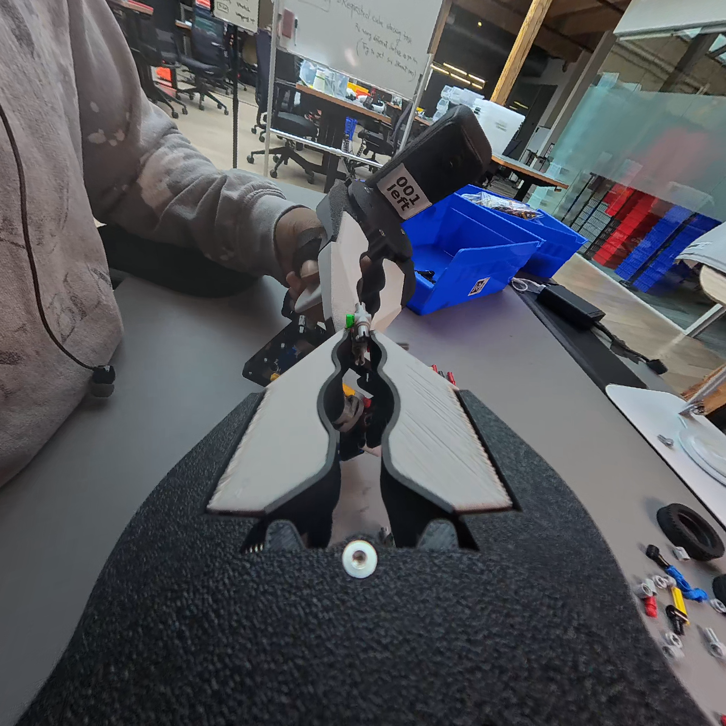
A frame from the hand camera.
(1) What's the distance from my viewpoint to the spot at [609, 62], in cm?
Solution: about 441.5 centimetres
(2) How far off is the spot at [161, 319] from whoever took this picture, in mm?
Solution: about 278 millimetres
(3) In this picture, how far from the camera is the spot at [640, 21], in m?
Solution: about 3.899 metres
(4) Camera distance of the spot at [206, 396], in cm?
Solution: about 23.4 centimetres
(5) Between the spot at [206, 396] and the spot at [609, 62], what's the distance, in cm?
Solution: about 709.1 centimetres
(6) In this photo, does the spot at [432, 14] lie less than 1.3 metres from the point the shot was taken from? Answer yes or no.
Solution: no
